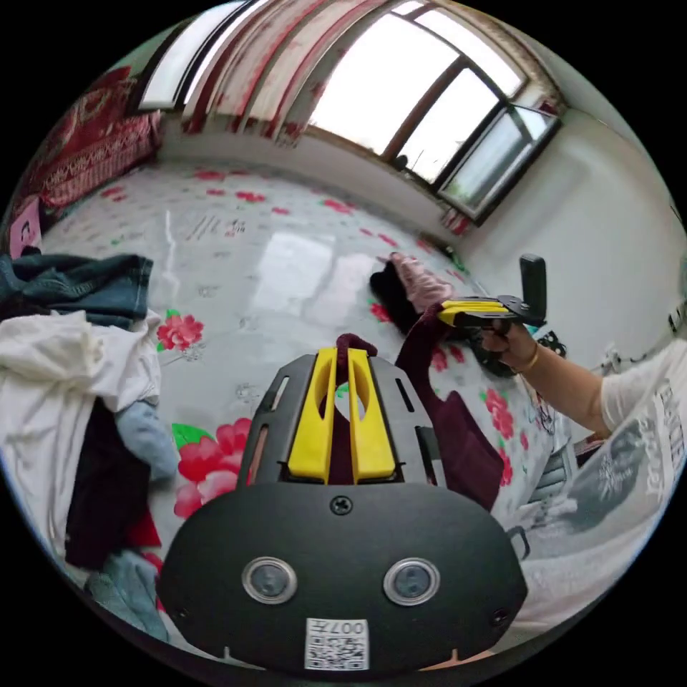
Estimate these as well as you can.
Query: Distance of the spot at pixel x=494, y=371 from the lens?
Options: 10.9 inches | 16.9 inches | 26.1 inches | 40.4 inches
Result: 26.1 inches
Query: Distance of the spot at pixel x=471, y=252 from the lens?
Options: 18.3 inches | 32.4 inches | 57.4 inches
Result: 57.4 inches
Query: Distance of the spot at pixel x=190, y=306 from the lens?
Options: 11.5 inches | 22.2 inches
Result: 11.5 inches
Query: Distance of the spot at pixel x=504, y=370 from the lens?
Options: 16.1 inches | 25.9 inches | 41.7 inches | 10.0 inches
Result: 25.9 inches
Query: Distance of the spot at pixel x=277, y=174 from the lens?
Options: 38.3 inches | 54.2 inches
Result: 38.3 inches
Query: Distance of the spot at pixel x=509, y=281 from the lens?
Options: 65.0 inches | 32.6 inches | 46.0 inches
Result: 46.0 inches
